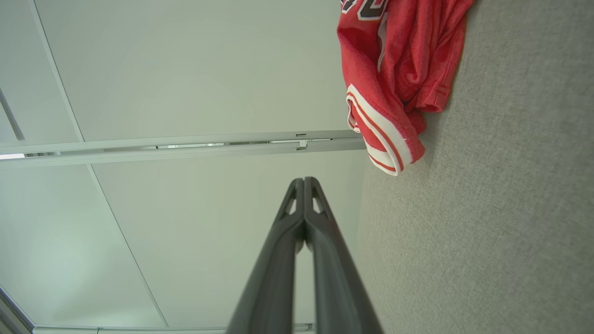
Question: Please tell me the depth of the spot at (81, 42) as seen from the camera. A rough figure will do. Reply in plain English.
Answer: Measured from the camera, the spot at (81, 42) is 47 cm away.

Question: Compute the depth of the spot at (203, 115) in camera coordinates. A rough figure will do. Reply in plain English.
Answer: The spot at (203, 115) sits 55 cm from the camera.

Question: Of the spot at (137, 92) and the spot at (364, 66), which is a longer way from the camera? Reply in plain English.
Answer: Comparing the spot at (137, 92) with the spot at (364, 66), the object at greater depth is the spot at (137, 92).

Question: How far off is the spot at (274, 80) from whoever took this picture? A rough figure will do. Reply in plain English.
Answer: The distance from the camera to the spot at (274, 80) is 52 cm.

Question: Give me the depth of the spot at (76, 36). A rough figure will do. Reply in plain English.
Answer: In camera coordinates, the spot at (76, 36) has a depth of 47 cm.

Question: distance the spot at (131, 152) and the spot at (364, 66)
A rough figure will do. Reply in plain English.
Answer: The estimated distance from the spot at (364, 66) to the spot at (131, 152) is 62 cm.

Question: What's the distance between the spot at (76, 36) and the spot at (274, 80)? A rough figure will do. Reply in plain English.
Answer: Taking depth into account, the spot at (76, 36) and the spot at (274, 80) are 44 cm apart.

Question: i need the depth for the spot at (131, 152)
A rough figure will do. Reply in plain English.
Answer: The range from the camera to the spot at (131, 152) is 57 cm.

